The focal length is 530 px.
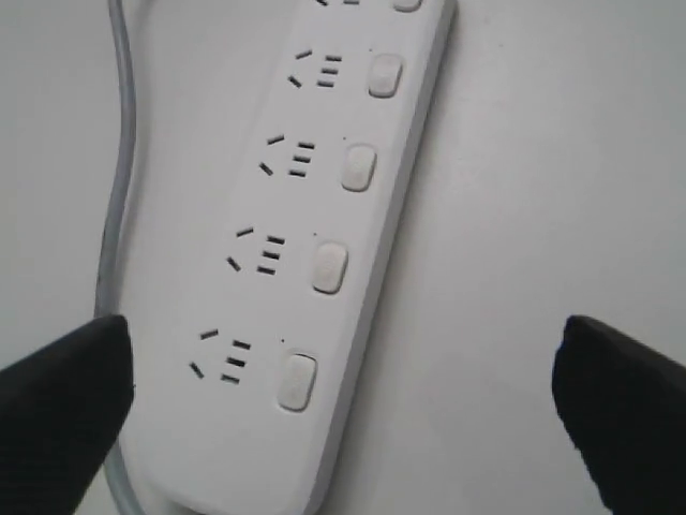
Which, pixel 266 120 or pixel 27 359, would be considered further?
pixel 266 120

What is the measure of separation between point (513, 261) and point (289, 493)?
12.0 cm

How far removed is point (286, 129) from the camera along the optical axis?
0.229m

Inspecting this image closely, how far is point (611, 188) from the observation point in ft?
0.704

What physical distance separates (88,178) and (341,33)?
156 millimetres

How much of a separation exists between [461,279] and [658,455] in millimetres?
129

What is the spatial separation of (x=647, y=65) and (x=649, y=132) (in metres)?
0.032

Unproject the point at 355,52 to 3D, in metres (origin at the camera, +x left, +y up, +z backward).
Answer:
(-0.006, 0.080, -0.234)

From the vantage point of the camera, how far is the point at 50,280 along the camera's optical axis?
0.269 metres

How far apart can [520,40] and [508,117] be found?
0.040 m

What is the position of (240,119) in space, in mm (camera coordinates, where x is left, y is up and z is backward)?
(52, 59, -274)

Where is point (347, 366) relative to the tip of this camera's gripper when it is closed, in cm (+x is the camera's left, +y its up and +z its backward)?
(-0.1, -1.6, -7.0)

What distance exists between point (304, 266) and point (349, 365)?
41 millimetres

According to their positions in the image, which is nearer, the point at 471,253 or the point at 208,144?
the point at 471,253

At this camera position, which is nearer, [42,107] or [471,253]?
[471,253]

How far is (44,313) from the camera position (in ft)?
0.866

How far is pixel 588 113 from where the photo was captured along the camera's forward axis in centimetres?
22.7

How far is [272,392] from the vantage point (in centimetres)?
19.0

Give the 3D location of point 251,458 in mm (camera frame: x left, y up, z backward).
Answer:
(31, -78, -184)

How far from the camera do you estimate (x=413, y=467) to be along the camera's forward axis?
0.647 feet

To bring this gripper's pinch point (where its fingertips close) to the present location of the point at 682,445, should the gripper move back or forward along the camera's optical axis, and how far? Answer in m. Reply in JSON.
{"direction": "back", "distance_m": 0.039}

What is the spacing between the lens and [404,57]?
0.228m

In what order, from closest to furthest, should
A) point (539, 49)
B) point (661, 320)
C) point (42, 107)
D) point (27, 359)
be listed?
point (27, 359)
point (661, 320)
point (539, 49)
point (42, 107)

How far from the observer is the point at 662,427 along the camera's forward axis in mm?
86

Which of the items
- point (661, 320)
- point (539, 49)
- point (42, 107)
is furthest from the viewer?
point (42, 107)

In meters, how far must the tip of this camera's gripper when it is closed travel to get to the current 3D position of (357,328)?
0.074

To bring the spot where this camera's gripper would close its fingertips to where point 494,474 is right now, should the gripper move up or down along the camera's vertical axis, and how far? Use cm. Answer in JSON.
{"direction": "down", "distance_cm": 5.4}
